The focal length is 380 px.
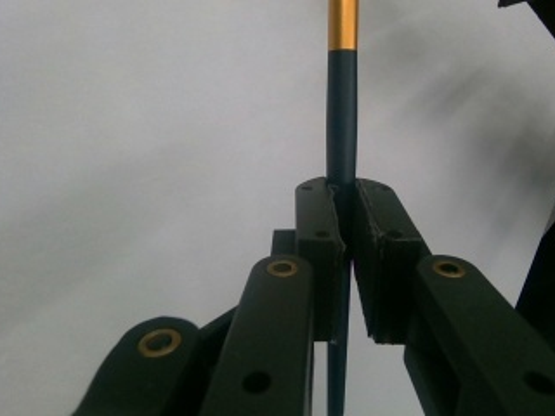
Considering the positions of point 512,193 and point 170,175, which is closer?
point 170,175

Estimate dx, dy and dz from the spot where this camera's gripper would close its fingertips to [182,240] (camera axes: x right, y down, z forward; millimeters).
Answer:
(-58, 12, 53)

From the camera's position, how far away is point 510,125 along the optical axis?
31.4cm

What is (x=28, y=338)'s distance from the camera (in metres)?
0.13

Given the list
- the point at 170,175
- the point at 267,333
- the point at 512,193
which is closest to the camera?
the point at 267,333

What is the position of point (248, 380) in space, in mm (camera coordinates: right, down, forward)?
(-4, 22, 49)

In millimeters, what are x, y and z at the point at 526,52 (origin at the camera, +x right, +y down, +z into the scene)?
(258, -161, 371)

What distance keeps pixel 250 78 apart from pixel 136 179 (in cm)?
8.7

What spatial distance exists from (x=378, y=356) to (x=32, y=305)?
15.1 centimetres

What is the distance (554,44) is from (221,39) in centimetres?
41.3

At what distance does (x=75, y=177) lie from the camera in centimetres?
15.3

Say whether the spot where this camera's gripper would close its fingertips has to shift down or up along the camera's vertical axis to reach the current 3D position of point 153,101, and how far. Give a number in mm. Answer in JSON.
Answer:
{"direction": "up", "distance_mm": 52}

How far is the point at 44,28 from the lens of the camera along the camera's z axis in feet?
0.55

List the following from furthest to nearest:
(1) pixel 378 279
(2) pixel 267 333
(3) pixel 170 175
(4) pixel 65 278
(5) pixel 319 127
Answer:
(5) pixel 319 127
(3) pixel 170 175
(4) pixel 65 278
(1) pixel 378 279
(2) pixel 267 333

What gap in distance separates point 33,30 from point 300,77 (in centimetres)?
13.1

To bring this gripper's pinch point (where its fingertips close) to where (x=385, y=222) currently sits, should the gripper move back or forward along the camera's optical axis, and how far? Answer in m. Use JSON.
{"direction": "back", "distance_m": 0.031}

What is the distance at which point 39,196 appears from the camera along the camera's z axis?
5.74 inches

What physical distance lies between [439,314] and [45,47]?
18.4 cm

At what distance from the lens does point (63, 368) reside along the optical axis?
132mm

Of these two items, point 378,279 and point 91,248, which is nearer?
point 378,279

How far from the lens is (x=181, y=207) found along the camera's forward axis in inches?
6.62

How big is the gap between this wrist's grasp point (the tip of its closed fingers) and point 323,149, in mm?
110

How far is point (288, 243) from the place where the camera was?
3.38 inches

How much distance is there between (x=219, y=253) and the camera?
16.9cm

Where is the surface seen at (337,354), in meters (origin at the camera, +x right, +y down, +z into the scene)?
(0.017, 0.041, 0.105)

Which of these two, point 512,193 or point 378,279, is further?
point 512,193

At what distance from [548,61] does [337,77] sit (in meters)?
0.43
